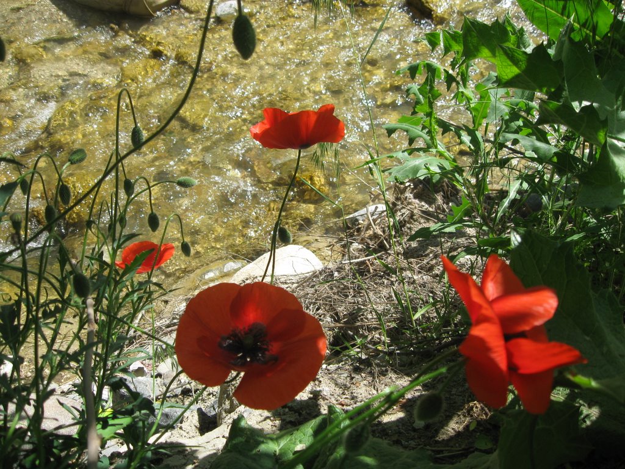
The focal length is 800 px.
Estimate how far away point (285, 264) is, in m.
0.994
